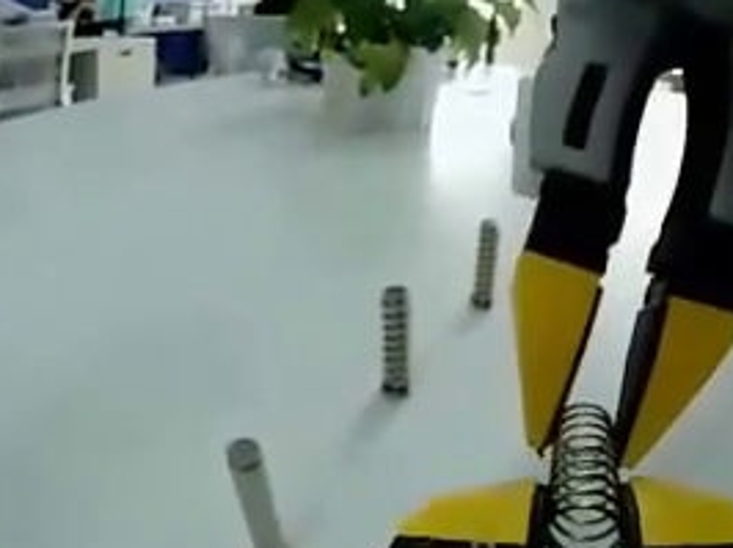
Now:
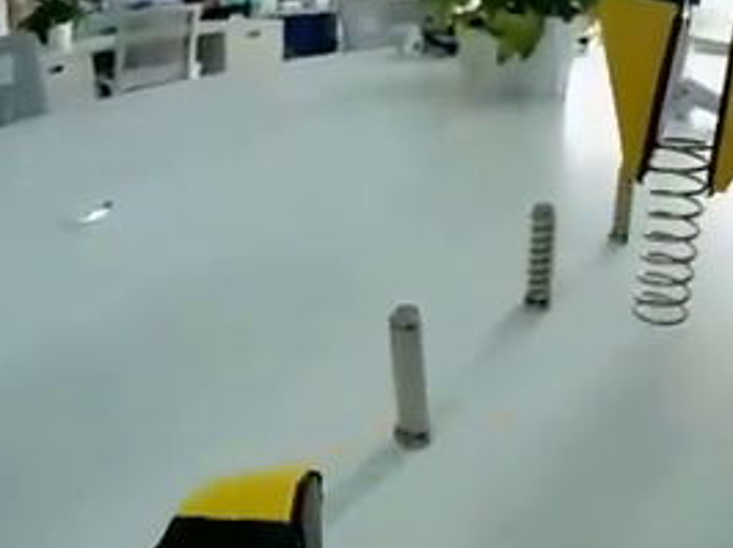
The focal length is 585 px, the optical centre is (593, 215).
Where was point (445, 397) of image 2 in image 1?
[305, 509]
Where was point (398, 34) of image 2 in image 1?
[264, 59]
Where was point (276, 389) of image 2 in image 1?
[133, 501]
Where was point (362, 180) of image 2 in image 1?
[216, 235]
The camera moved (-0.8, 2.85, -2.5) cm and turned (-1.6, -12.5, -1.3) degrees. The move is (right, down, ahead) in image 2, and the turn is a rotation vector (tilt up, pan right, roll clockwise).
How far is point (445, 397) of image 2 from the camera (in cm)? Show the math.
Same point in image 1: (305, 509)
Lens distortion: too large to triangulate
Estimated depth ≈ 23.8 cm
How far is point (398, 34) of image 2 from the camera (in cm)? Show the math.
Same point in image 1: (264, 59)
Lens distortion: too large to triangulate
Estimated depth ≈ 139.0 cm
